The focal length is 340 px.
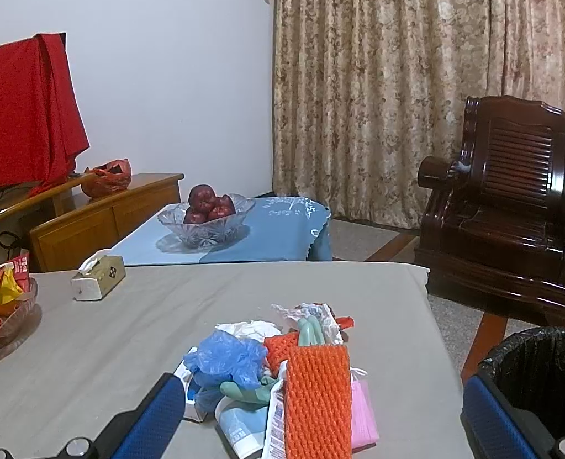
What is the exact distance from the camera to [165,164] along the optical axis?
80.39 inches

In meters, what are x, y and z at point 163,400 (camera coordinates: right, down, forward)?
(-0.039, 0.051, 0.092)

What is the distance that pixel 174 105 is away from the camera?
79.15 inches

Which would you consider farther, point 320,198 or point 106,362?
point 320,198

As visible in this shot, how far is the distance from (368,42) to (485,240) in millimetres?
1658

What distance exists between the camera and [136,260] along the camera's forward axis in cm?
83.8

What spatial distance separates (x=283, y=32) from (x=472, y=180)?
191.2 centimetres

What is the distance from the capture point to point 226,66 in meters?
2.284

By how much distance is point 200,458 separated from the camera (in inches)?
11.73

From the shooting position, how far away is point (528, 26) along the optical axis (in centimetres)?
135.2

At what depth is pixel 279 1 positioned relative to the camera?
242.2 cm

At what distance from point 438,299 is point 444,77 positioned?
4.606 ft

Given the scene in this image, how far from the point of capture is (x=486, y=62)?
63.60 inches

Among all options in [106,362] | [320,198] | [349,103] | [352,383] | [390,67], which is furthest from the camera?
[320,198]

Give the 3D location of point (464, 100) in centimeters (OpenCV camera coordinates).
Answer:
(108.4, -84.8, 179.2)

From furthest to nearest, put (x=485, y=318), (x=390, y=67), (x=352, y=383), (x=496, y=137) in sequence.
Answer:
(x=390, y=67)
(x=496, y=137)
(x=485, y=318)
(x=352, y=383)

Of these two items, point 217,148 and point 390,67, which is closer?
point 390,67

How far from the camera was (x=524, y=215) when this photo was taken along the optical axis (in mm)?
1508

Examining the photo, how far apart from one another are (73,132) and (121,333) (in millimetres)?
1124

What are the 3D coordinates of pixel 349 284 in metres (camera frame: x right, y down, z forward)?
(0.128, 0.104, 0.637)

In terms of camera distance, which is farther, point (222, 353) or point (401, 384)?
point (401, 384)

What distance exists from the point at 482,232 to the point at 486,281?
21.4 cm

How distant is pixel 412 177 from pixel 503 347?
6.634 feet
